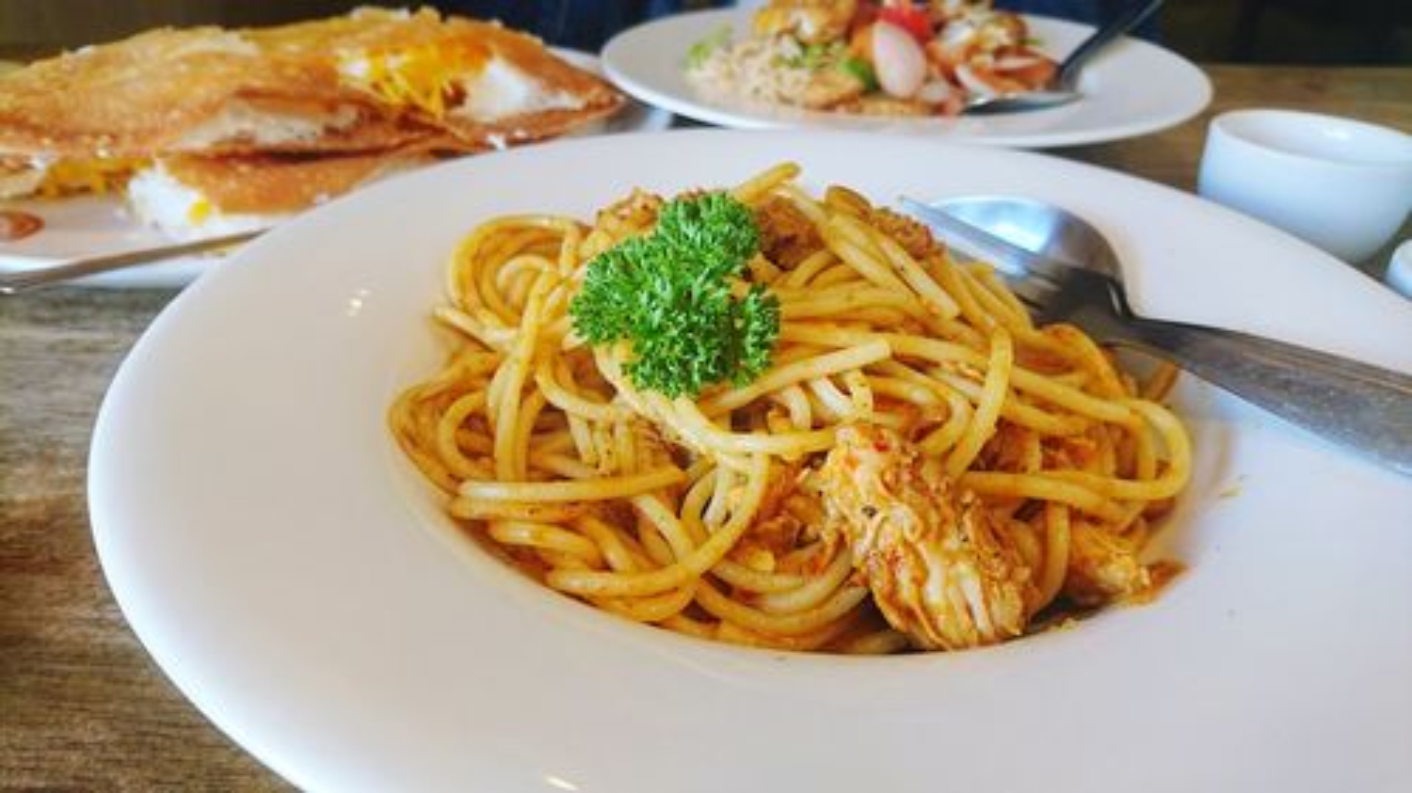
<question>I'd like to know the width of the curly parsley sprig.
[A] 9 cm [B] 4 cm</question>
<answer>B</answer>
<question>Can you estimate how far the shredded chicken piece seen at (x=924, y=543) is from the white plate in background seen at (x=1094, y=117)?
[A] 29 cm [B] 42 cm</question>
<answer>A</answer>
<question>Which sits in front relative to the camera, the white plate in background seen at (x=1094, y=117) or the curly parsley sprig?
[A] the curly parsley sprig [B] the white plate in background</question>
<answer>A</answer>
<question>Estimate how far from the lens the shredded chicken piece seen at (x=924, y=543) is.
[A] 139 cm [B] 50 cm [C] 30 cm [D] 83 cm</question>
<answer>C</answer>
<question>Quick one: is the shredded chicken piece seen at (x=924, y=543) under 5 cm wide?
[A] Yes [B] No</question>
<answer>A</answer>
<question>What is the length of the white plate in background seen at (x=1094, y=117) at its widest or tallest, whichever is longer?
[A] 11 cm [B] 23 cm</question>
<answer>B</answer>
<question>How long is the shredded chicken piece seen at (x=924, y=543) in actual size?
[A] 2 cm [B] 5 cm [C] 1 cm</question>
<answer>B</answer>
